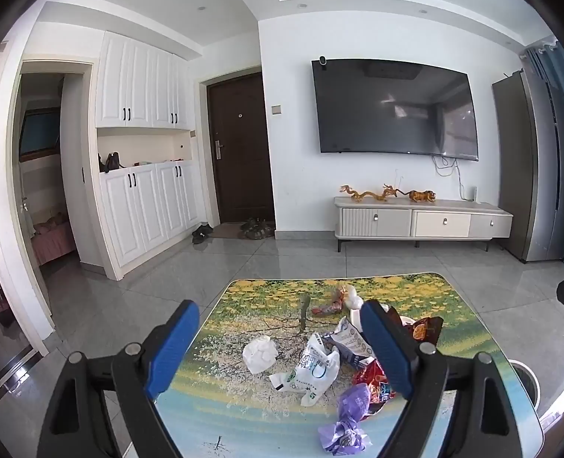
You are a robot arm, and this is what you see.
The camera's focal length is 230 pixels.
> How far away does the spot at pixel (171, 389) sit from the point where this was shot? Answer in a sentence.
It's about 27cm away.
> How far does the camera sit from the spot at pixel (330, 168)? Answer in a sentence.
It's 196cm away.
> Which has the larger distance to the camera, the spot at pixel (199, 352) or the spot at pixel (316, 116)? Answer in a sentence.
The spot at pixel (316, 116) is more distant.
